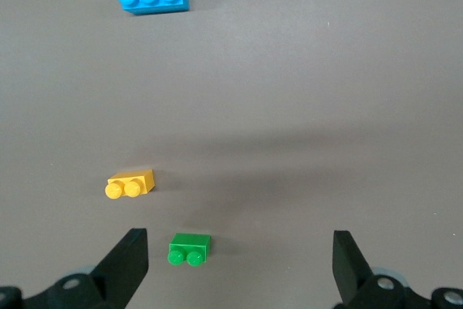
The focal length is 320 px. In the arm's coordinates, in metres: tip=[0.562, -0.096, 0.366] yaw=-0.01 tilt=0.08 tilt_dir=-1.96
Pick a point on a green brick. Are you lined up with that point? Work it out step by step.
Green brick: at (190, 248)
Going straight down, the gripper lands at: (262, 117)
Error right in the image ≈ -0.123 m
Error up in the image ≈ -0.213 m
Image right, in the arm's axes = (cos(yaw), sin(yaw)) = (cos(-0.01), sin(-0.01)) = (1.000, -0.010)
Image up, in the arm's axes = (-sin(yaw), cos(yaw)) = (0.010, 1.000)
Move = error right * image right + error up * image up = -0.123 * (1.000, -0.010) + (-0.213) * (0.010, 1.000) = (-0.125, -0.212) m
Target = tip + move = (0.562, -0.096) + (-0.125, -0.212) = (0.437, -0.308) m
Distance to move = sqrt((-0.125)^2 + (-0.212)^2) = 0.246 m
Lined up (within 0.02 m)? 0.246 >= 0.02, so no
